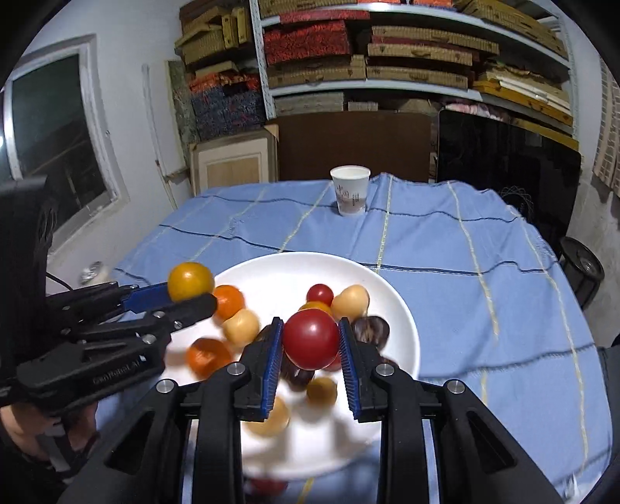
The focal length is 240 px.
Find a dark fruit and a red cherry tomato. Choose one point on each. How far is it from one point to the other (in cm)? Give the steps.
Dark fruit: at (369, 329), depth ≈ 21.4 cm
Red cherry tomato: at (321, 293), depth ≈ 25.0 cm
Gap across the image ≈ 5.3 cm
Depth gap = 25.0 − 21.4 = 3.6 cm
Straight-line distance = √(gap across the image² + depth gap²) = √(5.3² + 3.6²) = 6.4 cm
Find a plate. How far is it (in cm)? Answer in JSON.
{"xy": [319, 441], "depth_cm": 15.4}
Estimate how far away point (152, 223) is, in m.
1.245
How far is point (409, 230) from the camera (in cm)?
38.8
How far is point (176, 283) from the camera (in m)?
0.150
